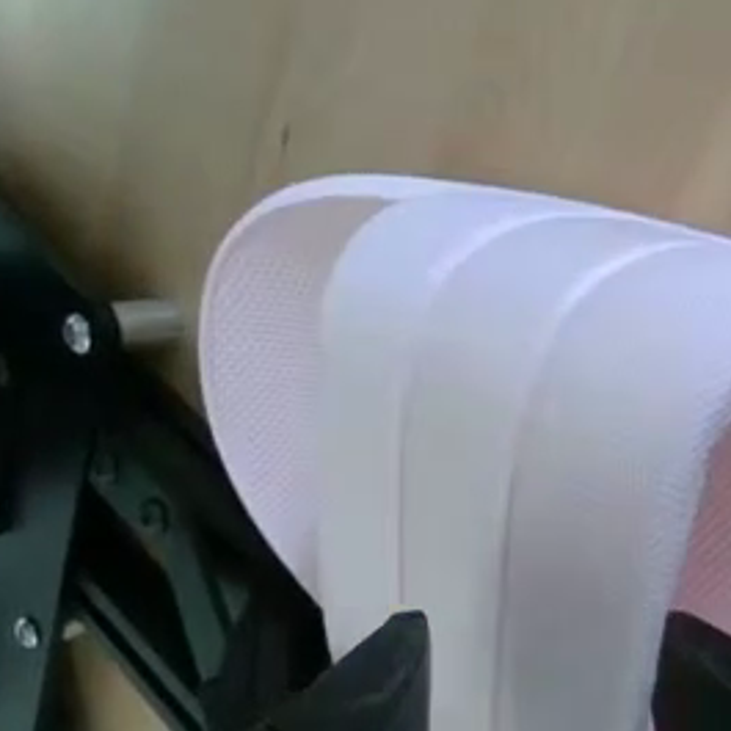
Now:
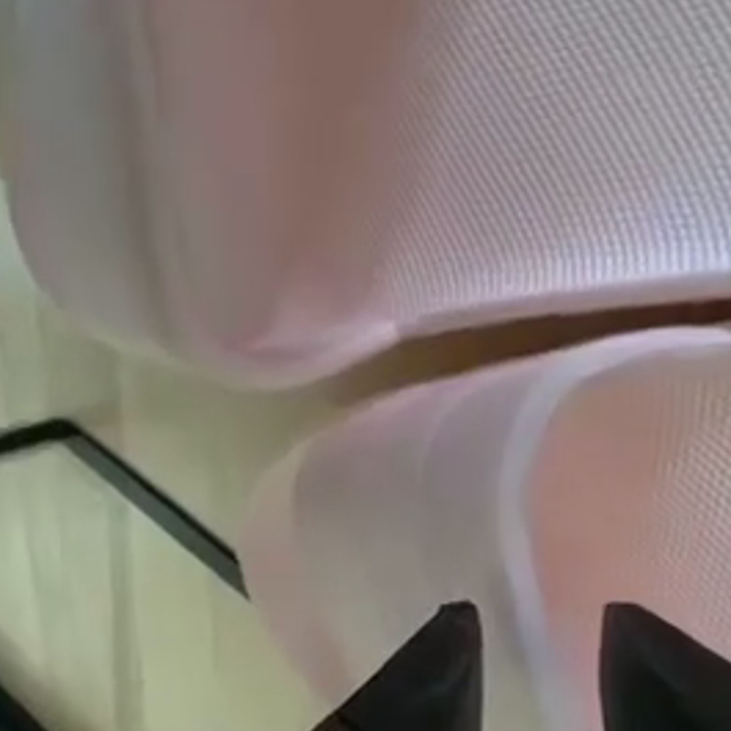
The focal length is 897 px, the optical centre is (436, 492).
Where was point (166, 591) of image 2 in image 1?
out of view
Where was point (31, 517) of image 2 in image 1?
out of view
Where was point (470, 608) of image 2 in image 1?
on the gripper
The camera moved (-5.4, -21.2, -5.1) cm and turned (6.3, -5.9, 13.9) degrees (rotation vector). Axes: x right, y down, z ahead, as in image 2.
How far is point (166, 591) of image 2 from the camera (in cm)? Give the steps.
Match in image 1: out of view, so can't triangulate
Depth: about 29.9 cm
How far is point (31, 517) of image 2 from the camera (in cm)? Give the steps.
Match in image 1: out of view, so can't triangulate
Depth: about 35.5 cm
